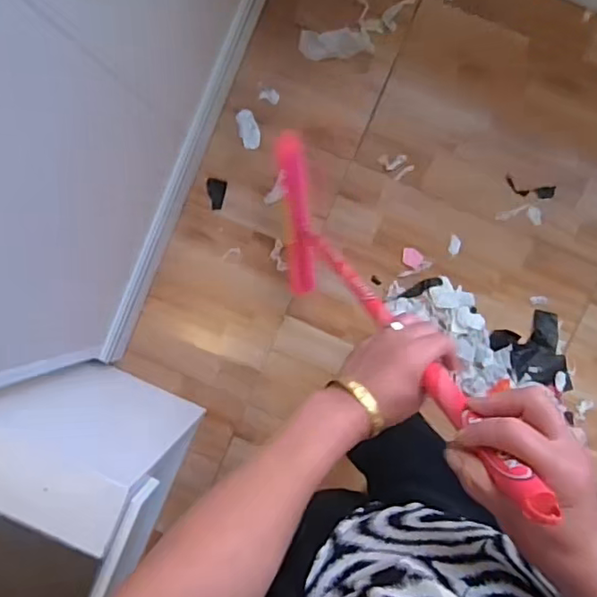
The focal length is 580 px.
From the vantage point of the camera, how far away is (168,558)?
0.375 metres

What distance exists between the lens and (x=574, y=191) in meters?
1.202

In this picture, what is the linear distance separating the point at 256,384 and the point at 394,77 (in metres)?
0.723

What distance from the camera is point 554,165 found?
1205 mm

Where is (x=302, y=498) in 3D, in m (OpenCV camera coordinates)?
(0.003, 0.148, 0.425)

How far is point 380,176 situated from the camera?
124.4cm

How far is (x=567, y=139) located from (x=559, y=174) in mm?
75

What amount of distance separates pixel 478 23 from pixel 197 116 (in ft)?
2.059

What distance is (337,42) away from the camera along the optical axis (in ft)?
4.122

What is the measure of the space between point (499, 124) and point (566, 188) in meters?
0.189

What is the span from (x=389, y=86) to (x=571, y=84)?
0.367m

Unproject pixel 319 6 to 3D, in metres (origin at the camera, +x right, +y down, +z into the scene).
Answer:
(0.046, -0.633, 1.270)

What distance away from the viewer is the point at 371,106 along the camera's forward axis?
1.244 meters

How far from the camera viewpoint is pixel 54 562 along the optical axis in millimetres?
1040

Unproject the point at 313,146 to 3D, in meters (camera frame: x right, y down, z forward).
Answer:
(0.032, -0.328, 1.257)

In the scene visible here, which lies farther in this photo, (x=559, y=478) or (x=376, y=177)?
(x=376, y=177)

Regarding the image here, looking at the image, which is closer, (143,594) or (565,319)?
(143,594)

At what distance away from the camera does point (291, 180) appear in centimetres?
108.8

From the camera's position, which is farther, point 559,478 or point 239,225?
point 239,225

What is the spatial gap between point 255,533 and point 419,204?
979mm

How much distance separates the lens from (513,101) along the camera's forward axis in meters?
1.216
